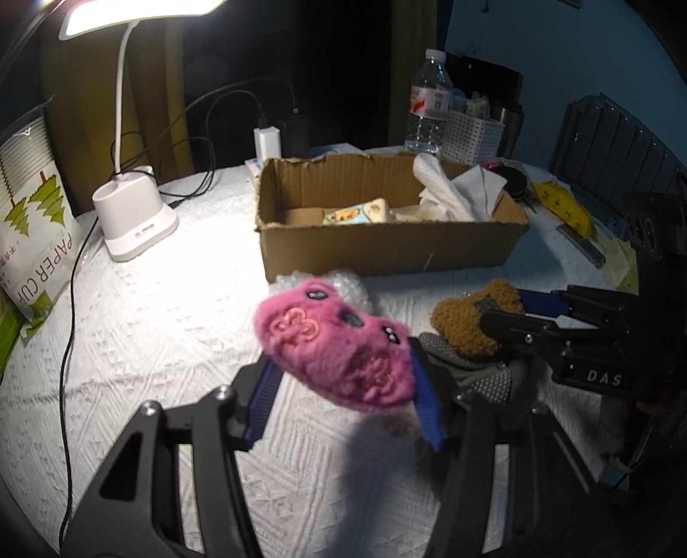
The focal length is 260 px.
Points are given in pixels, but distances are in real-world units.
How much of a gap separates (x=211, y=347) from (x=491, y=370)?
0.202 metres

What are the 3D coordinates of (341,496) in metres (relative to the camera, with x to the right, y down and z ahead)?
(0.000, 0.127, 0.113)

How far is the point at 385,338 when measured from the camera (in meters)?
0.104

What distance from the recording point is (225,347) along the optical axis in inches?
6.99

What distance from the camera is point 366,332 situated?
0.333 feet

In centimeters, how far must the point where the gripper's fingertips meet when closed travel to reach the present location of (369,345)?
3.6

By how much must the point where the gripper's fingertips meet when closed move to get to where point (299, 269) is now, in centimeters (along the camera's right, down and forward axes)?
(-3.4, -4.1, 8.3)

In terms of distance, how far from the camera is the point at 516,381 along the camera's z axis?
0.141 m

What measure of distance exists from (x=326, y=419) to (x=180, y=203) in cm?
33.9

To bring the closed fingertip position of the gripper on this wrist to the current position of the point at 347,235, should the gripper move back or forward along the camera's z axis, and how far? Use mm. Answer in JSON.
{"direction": "forward", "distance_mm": 58}

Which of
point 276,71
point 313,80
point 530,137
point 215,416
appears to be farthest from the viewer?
point 530,137

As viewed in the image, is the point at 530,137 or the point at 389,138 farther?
the point at 530,137

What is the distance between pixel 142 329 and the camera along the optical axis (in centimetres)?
17.5

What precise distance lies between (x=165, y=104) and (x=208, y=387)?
1.629ft

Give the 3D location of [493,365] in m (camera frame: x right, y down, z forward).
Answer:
(0.107, 0.063, 0.157)

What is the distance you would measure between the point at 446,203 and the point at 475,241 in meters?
0.062

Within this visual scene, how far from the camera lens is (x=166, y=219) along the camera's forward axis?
273 millimetres

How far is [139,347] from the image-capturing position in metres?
0.163

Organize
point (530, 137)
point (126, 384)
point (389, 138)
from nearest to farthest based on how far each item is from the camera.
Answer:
1. point (126, 384)
2. point (389, 138)
3. point (530, 137)

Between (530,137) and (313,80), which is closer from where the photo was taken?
(313,80)

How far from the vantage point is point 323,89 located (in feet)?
2.375

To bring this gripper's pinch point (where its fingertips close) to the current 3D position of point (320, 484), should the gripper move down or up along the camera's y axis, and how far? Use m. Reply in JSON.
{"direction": "down", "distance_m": 0.086}

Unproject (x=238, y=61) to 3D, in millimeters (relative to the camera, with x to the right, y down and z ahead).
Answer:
(-283, -592, 497)

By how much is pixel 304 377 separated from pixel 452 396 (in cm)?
5.4

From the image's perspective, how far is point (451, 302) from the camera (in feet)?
0.627

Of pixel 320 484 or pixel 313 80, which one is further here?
pixel 313 80

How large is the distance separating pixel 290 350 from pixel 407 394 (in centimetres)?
4.9
